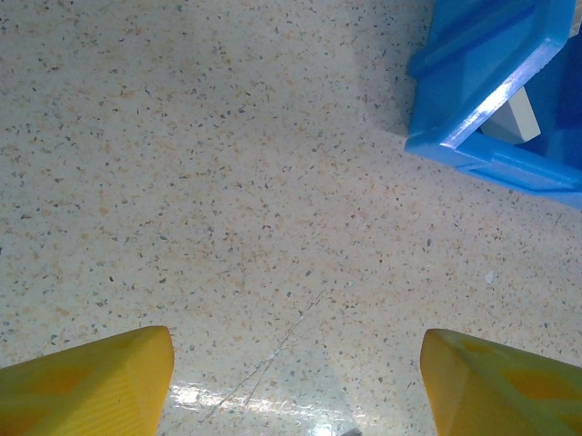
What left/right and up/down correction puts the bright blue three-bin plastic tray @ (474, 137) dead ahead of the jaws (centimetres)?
10.0 centimetres right / 2.3 centimetres up
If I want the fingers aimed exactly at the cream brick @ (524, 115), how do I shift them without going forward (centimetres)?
15.3 centimetres right / 2.6 centimetres up
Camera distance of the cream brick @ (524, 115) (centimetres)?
23.7 centimetres
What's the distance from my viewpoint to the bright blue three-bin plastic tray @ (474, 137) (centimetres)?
19.9 centimetres
